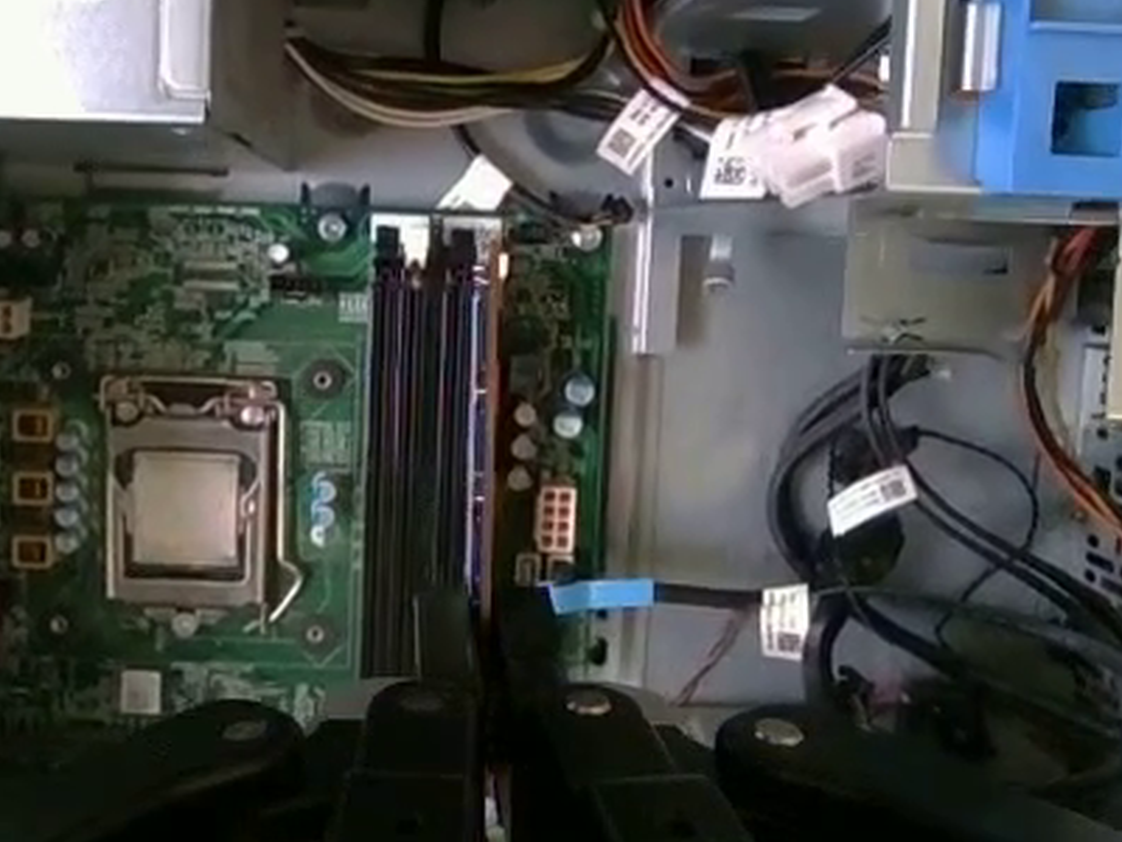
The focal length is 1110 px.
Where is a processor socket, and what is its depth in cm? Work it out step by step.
Location: (192, 467)
Opposite edges: (192, 377), (192, 607)
Size in pixels = 607 - 377 = 230 px
Physical size: about 6.7 cm
Distance from the camera = focal length * physical size / size in pixels = 1110 * 6.7 / 230 = 32.3 cm
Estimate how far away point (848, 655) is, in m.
0.32
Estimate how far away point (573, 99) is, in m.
0.31
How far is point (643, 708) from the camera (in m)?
0.12
